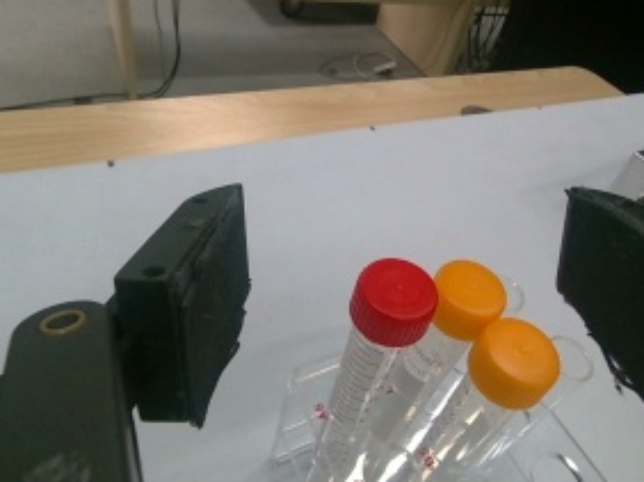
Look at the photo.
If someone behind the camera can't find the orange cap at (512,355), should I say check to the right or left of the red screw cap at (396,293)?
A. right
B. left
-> A
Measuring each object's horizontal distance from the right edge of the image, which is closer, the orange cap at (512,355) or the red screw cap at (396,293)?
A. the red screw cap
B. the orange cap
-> B
